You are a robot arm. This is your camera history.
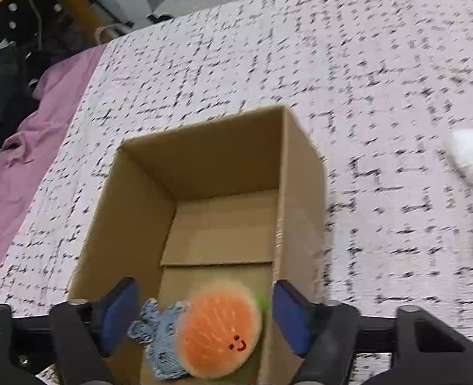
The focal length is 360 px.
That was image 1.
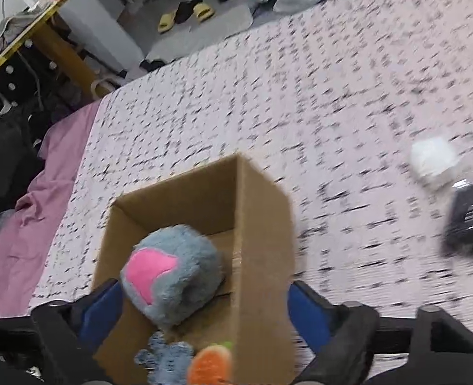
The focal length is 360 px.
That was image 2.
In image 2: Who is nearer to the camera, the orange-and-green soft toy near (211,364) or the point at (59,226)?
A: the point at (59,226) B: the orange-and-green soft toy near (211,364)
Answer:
B: the orange-and-green soft toy near (211,364)
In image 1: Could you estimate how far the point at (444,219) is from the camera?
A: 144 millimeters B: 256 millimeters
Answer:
B: 256 millimeters
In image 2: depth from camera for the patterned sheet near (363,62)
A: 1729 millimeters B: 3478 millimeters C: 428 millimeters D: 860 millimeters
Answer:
C: 428 millimeters
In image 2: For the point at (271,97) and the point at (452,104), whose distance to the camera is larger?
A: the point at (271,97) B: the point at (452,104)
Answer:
A: the point at (271,97)
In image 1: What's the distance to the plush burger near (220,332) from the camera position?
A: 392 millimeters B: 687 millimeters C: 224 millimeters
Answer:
C: 224 millimeters
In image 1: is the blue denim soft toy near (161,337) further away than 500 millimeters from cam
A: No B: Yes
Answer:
A: No
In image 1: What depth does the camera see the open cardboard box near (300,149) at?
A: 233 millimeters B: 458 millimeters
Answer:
A: 233 millimeters
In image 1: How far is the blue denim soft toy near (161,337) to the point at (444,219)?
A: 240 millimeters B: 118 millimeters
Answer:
A: 240 millimeters
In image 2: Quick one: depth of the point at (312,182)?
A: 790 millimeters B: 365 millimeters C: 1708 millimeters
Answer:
B: 365 millimeters
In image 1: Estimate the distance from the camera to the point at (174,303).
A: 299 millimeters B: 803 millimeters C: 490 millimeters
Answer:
A: 299 millimeters
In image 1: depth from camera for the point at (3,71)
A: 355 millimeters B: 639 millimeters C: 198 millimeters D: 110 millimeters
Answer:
B: 639 millimeters
